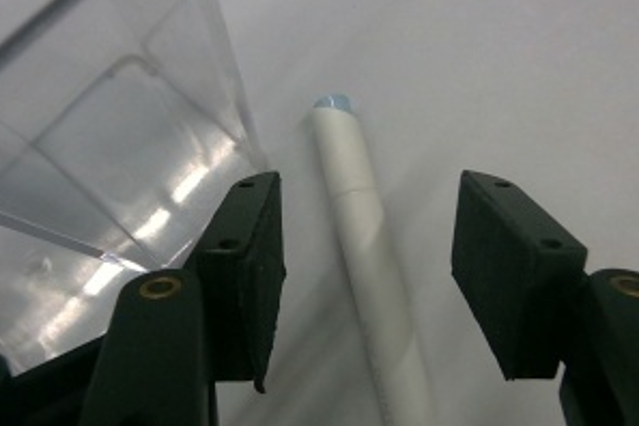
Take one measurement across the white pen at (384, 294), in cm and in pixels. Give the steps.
True size ~ 1.4 cm
Edge pixels: (353, 302), (405, 289)
Size in the image = sqrt((405 - 353)**2 + (302 - 289)**2) = 54 px
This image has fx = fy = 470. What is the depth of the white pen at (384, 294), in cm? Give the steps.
Depth = focal length * true size / size in the image = 470 * 1.4 / 54 = 12.2 cm
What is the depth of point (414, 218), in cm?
13.2
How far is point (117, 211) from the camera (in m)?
0.130
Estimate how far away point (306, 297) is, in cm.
12.6
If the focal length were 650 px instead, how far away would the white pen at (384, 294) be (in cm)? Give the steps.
Depth = focal length * true size / size in the image = 650 * 1.4 / 54 = 16.9 cm
